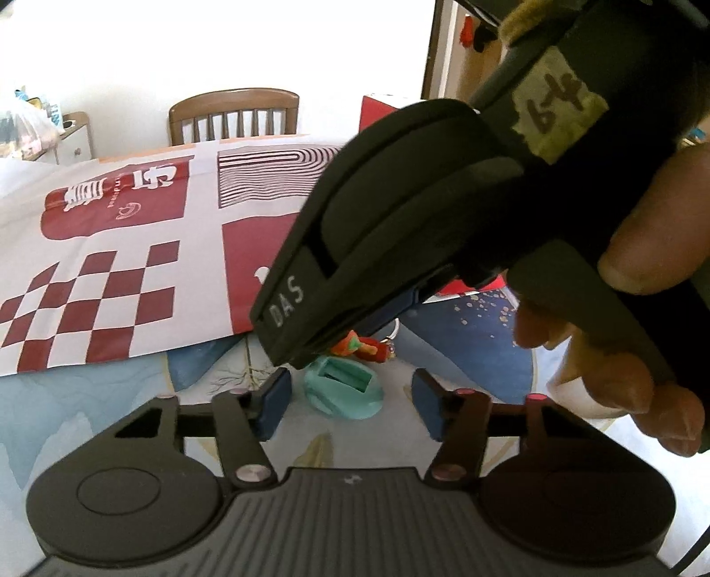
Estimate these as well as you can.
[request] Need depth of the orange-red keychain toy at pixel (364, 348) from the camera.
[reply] 16.9cm
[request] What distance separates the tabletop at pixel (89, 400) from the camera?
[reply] 13.7cm
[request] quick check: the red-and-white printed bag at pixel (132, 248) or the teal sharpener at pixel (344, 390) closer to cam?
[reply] the teal sharpener
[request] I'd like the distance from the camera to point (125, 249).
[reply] 24.1cm
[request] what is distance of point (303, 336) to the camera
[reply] 9.0cm
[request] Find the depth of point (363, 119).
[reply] 31.8cm
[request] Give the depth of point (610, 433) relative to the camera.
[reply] 15.0cm
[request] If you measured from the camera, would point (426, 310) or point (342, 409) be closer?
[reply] point (342, 409)
